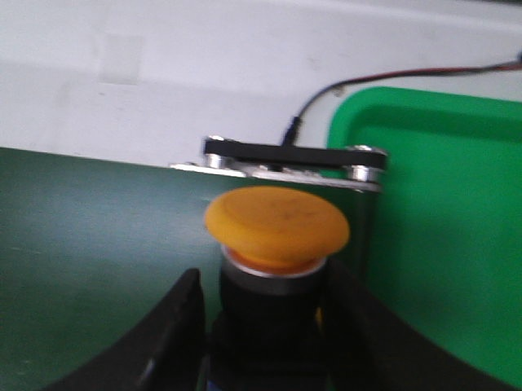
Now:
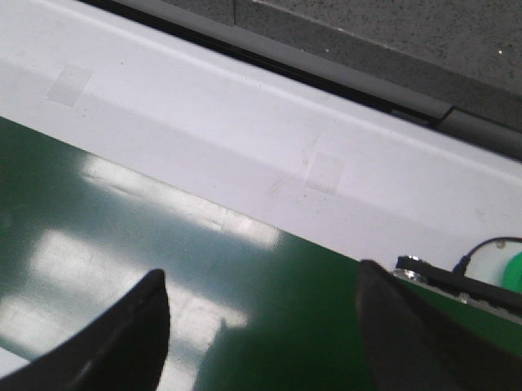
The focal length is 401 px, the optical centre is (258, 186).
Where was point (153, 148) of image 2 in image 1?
out of view
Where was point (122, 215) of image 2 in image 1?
out of view
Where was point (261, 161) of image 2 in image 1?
[39, 65]
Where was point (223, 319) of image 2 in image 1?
out of view
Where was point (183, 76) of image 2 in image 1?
out of view
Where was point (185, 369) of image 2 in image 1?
out of view
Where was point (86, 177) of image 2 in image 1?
out of view
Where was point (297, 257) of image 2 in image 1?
[51, 176]
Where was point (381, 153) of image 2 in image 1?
[186, 15]
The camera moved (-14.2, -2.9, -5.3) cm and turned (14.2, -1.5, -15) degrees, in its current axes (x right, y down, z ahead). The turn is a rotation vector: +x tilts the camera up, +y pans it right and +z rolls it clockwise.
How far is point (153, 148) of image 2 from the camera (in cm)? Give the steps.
In image 1: out of view, so can't triangulate
Depth by eye ≈ 38.4 cm
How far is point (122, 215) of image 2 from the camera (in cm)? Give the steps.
In image 1: out of view, so can't triangulate
Depth by eye ≈ 29.2 cm
